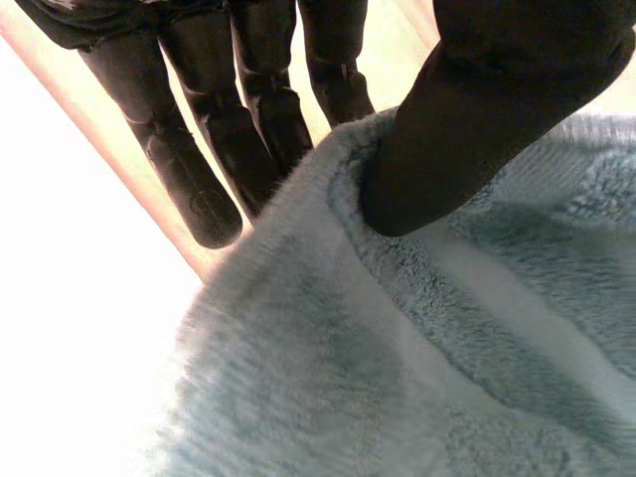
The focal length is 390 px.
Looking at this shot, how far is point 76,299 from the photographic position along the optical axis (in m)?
0.641

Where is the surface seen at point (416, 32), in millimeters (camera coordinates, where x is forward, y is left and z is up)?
(639, -161, 346)

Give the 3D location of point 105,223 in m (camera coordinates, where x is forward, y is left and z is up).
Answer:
(0.658, 0.362, 0.032)

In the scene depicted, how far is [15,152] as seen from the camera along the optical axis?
0.630 metres

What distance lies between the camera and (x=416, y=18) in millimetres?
636

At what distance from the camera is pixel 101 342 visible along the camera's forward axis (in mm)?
651

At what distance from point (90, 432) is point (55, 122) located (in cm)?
52.3

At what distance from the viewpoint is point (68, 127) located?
653 millimetres

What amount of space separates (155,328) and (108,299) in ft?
0.299

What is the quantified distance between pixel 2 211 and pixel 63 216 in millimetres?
83

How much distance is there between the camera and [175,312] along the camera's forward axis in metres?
0.677

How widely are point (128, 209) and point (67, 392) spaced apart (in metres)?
0.314

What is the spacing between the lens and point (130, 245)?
666 mm

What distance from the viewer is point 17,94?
2.096 ft

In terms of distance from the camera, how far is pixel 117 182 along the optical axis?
0.669 meters

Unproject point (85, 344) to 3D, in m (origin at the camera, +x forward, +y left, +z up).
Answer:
(0.640, 0.385, -0.170)

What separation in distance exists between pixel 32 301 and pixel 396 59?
71.2cm

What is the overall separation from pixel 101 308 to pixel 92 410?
0.170m
